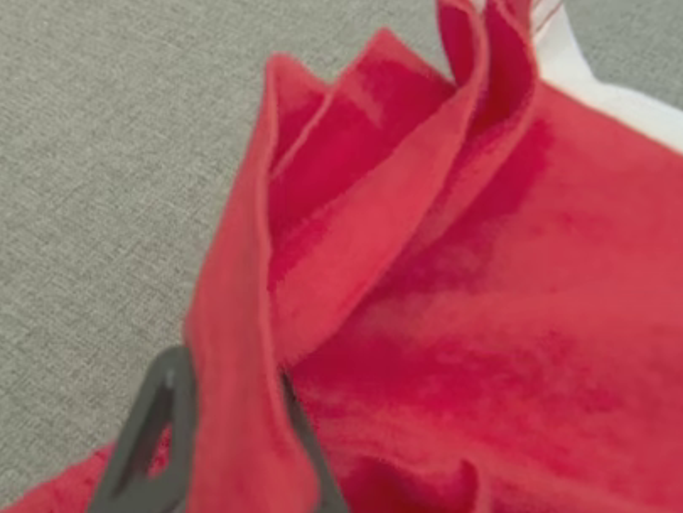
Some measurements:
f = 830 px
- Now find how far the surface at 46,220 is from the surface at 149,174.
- 32 mm
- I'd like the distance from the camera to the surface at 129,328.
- 194 mm
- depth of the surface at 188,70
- 264 mm
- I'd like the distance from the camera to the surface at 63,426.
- 176 mm
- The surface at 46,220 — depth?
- 215 mm
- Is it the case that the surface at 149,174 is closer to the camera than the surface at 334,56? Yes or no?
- yes
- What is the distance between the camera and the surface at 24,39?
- 267 mm
